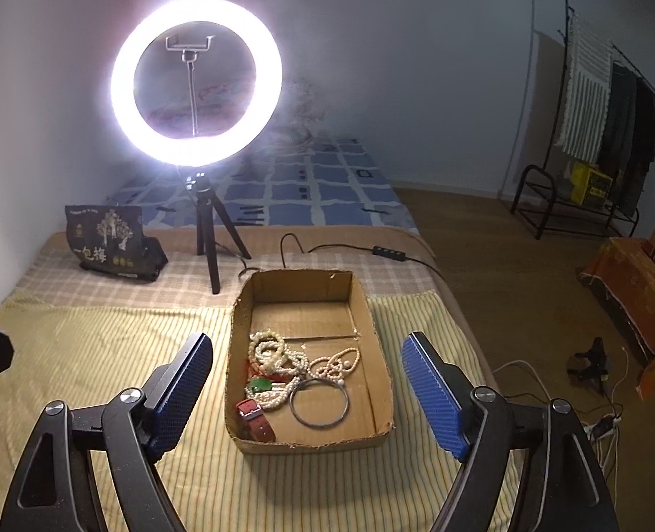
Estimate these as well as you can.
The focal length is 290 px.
(1) Estimate how far from the lens the open cardboard box located at [363, 302] is. (Unit: m) Digits only.
Solution: 0.406
(2) Is the camera more than 0.1 metres away from the striped yellow cloth located at [89, 345]? Answer yes or no.
Solution: Yes.
(3) Depth-wise, the green pendant located at [257, 386] or pixel [382, 36]: which comes first?
Solution: green pendant located at [257, 386]
(4) For this image, determine the depth of the wooden floor located at [505, 274]. (Unit: m) Digits only.
Solution: 1.160
